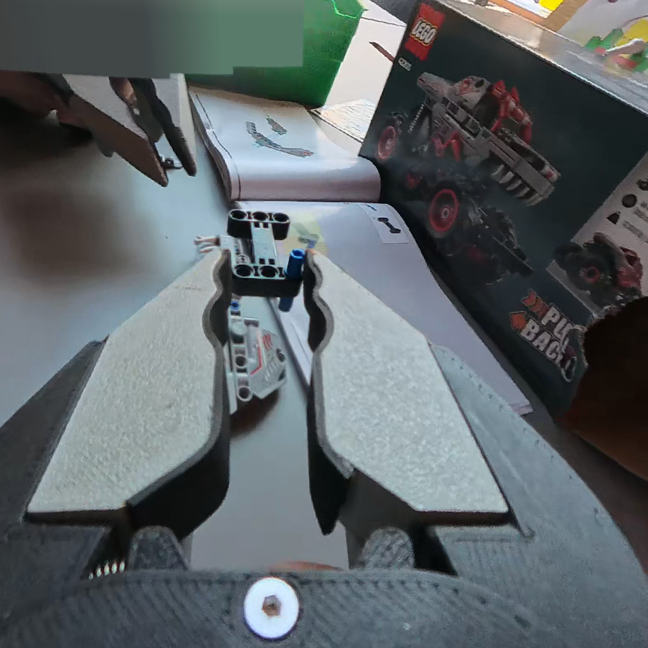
When you look at this photo, can you tell me which of the two, point (116, 246) or point (67, 519), is positioned farther away from the camera that took it?
Answer: point (116, 246)
depth check: point (233, 389) vs point (489, 462), which is farther
Answer: point (233, 389)
what is distance of point (48, 361) to the camera
In m, please. Round it. Just the number.
Answer: 0.19
what is distance of point (484, 25) to the camera
In m, please. Round it. Just the number.
Answer: 0.28
So how far away from us is point (51, 91) in this picture? In m, please. Round it. Just the number.
Answer: 0.27
Measure how far point (67, 519) and point (233, 389) are from each other. In m, please. Round it. Just the number.
Answer: 0.14
